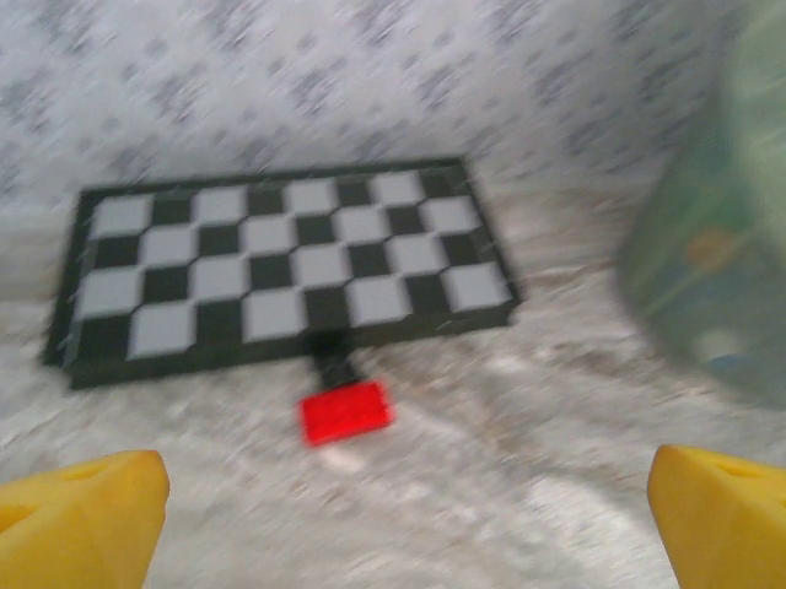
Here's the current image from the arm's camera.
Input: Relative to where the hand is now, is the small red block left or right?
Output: Left
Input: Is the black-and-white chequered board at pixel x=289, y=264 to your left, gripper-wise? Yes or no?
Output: Yes
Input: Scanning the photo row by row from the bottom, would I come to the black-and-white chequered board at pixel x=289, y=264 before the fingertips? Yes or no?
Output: No
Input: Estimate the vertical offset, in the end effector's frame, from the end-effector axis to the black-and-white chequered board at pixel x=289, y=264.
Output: Down 0.074 metres
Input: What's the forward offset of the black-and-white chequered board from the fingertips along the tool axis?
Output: Around 0.292 metres
